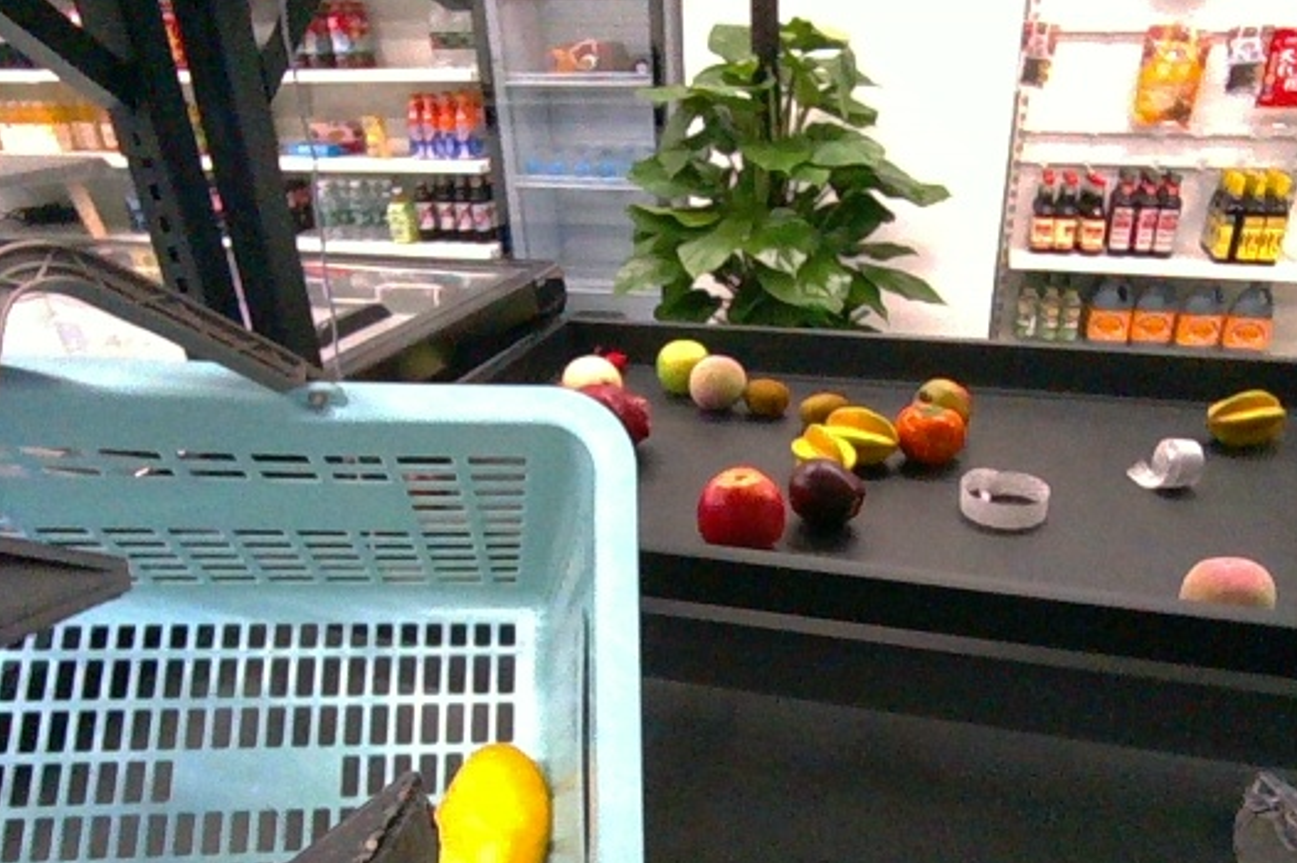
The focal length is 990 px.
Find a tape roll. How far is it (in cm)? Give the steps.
Pixel: (1004, 501)
Endpoints: (960, 499), (1049, 499)
Span in pixels = 1049 − 960 = 89 px
Physical span ≈ 9.9 cm
Distance from the camera = focal length × physical span ÷ span in pixels = 990 × 9.9 ÷ 89 = 110.1 cm
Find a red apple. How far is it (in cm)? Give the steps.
Pixel: (740, 501)
Endpoints: (699, 507), (785, 507)
Span in pixels = 785 − 699 = 86 px
Physical span ≈ 9.1 cm
Distance from the camera = focal length × physical span ÷ span in pixels = 990 × 9.1 ÷ 86 = 104.8 cm
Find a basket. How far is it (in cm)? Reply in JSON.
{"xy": [390, 575], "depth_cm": 53.7}
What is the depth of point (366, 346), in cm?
128.5
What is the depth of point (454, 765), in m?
0.54
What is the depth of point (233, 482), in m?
0.43
